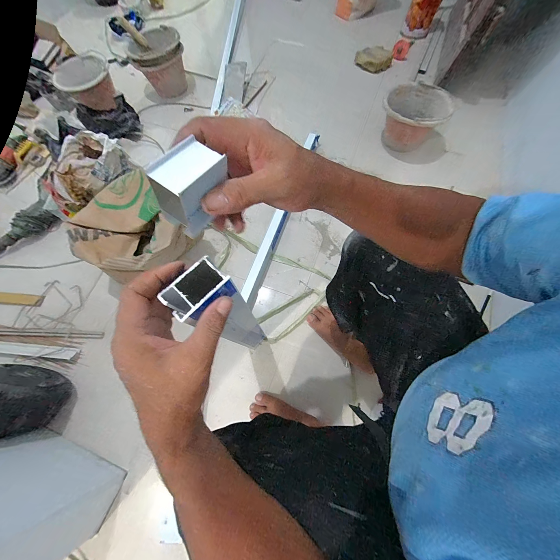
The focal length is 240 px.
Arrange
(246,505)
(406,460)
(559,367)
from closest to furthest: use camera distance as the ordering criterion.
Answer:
(559,367) → (246,505) → (406,460)

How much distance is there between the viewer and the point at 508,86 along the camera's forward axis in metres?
1.28

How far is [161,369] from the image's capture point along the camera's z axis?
194 millimetres

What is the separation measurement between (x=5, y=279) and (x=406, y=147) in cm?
168.4

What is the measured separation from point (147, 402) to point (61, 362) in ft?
2.76

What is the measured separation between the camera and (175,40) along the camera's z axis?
1057 millimetres

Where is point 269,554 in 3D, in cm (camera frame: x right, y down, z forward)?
(-0.9, 23.9, 20.6)

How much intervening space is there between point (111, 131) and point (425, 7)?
1624 mm

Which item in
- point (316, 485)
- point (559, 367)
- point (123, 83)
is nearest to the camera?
point (559, 367)

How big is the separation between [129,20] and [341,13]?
122.8 cm

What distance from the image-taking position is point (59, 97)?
1.12 meters

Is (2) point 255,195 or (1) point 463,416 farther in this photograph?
(1) point 463,416

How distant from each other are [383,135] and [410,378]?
3.389 ft

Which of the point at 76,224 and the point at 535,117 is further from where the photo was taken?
the point at 535,117

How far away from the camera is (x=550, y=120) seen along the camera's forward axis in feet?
2.91

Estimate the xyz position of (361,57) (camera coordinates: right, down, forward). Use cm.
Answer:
(40.8, -111.7, 119.1)

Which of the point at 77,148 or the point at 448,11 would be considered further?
the point at 448,11

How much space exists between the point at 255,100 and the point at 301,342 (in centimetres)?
122.2

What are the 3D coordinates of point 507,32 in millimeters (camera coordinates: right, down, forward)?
(946, -1029, 986)

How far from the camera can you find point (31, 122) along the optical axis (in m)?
1.14

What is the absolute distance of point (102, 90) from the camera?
3.326 ft

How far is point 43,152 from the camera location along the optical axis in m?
1.09

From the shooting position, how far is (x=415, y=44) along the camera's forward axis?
49.77 inches
